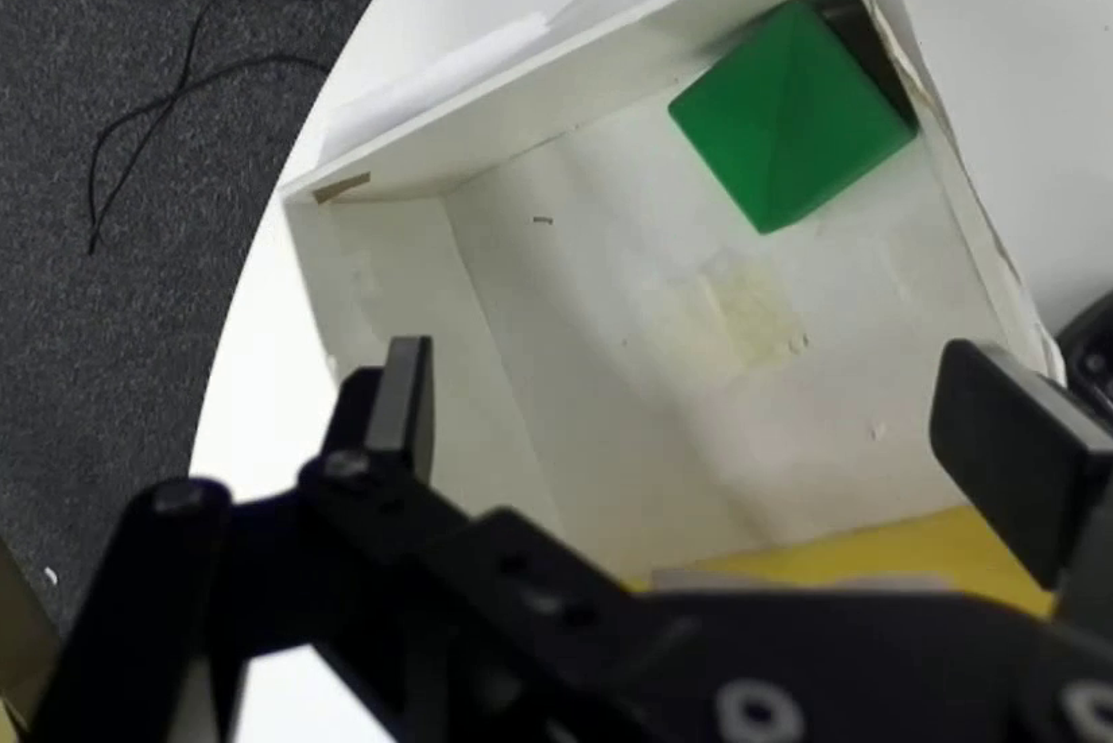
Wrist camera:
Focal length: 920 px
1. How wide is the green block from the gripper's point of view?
49 millimeters
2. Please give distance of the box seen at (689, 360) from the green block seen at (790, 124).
106 millimeters
